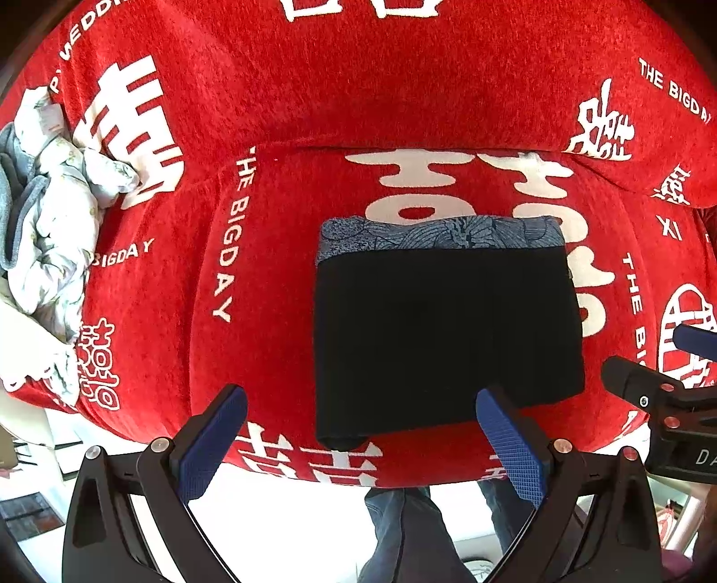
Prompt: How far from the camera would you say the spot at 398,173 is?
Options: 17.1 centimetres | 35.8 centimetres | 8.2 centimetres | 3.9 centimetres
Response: 35.8 centimetres

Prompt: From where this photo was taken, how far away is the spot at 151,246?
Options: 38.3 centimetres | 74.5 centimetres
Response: 38.3 centimetres

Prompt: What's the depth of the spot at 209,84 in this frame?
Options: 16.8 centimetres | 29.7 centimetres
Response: 29.7 centimetres

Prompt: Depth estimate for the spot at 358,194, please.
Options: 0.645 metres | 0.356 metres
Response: 0.356 metres

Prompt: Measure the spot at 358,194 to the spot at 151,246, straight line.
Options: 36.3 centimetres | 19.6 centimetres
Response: 36.3 centimetres

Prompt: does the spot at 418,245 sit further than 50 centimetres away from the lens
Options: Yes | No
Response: No

